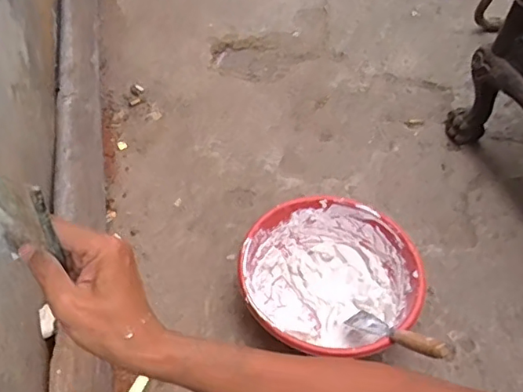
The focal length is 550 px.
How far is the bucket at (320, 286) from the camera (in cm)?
82.5
